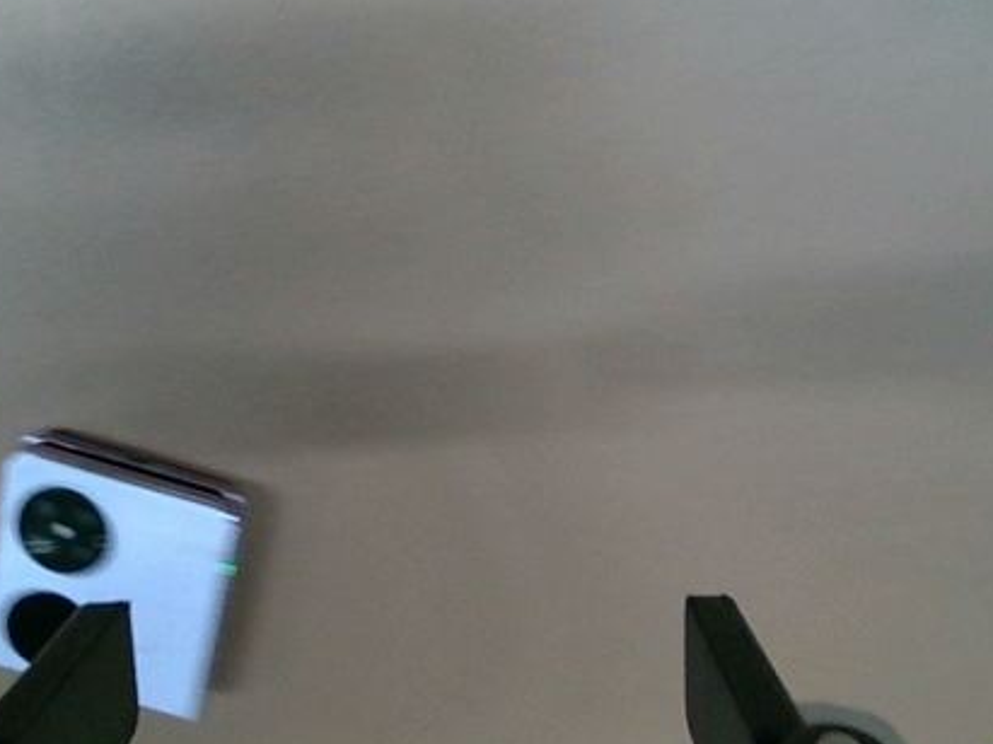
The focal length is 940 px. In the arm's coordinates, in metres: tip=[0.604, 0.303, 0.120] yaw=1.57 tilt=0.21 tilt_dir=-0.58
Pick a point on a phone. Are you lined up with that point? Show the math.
Phone: pixel (97, 518)
Spot straight below the gripper: (479, 354)
Gap right in the image ≈ -0.119 m
Gap up in the image ≈ -0.052 m
Image right, in the arm's axes = (cos(yaw), sin(yaw)) = (cos(1.57), sin(1.57)) = (0.001, 1.000)
Image up, in the arm's axes = (-sin(yaw), cos(yaw)) = (-1.000, 0.001)
Move = gap right * image right + gap up * image up = -0.119 * (0.001, 1.000) + (-0.052) * (-1.000, 0.001) = (0.052, -0.119) m
Target = tip + move = (0.604, 0.303) + (0.052, -0.119) = (0.656, 0.184) m
Distance to move = sqrt(0.052^2 + (-0.119)^2) = 0.130 m
Lined up (within 0.02 m)? 0.130 >= 0.02, so no
